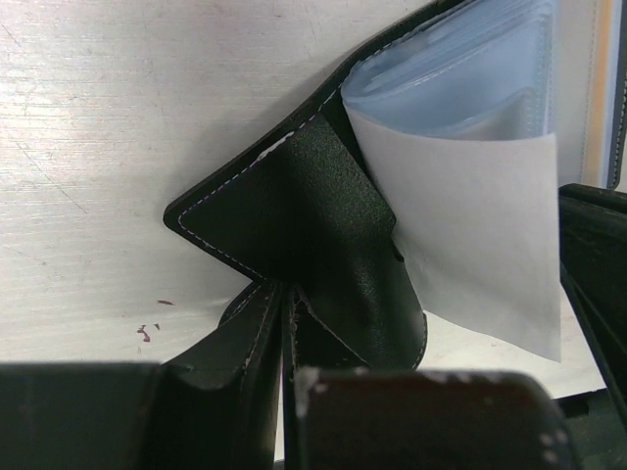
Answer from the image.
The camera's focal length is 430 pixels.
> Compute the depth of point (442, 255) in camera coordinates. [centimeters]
13.2 cm
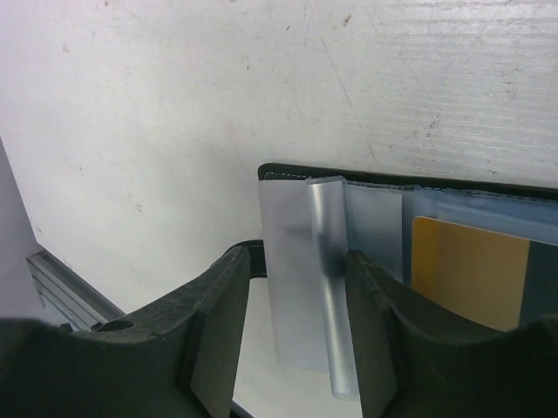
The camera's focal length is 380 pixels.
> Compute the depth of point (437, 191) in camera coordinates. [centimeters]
12.3 cm
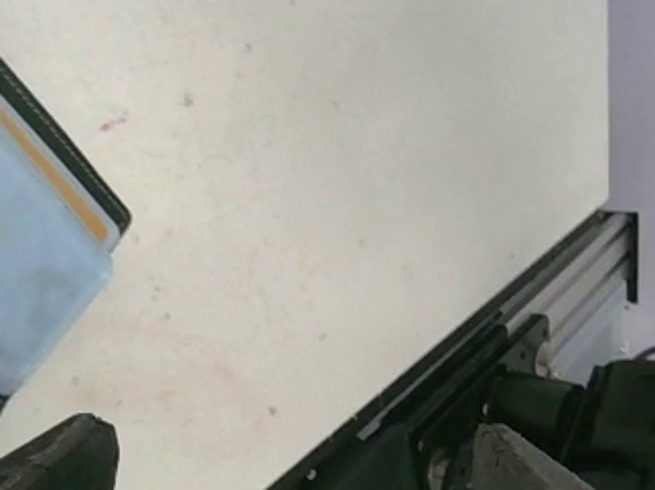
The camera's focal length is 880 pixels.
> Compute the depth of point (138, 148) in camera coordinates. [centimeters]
34.9 cm
